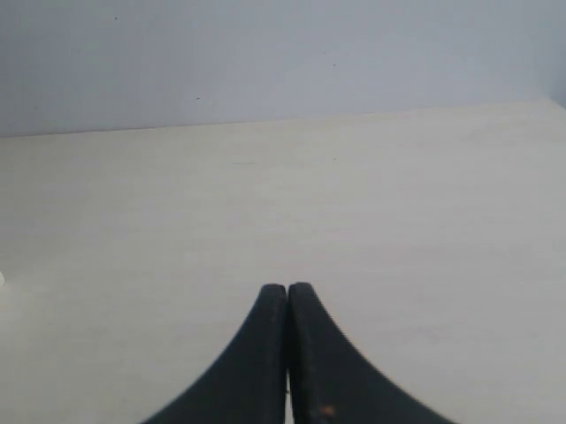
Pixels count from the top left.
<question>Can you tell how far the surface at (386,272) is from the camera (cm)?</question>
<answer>38.1 centimetres from the camera.</answer>
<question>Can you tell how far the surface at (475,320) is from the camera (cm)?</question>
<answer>33.2 centimetres from the camera.</answer>
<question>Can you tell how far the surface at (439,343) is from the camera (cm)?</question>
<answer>31.7 centimetres from the camera.</answer>
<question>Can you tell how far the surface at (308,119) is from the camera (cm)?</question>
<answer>67.1 centimetres from the camera.</answer>
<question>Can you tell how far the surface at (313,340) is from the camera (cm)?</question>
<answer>8.6 centimetres from the camera.</answer>
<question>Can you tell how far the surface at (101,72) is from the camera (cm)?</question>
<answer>63.5 centimetres from the camera.</answer>
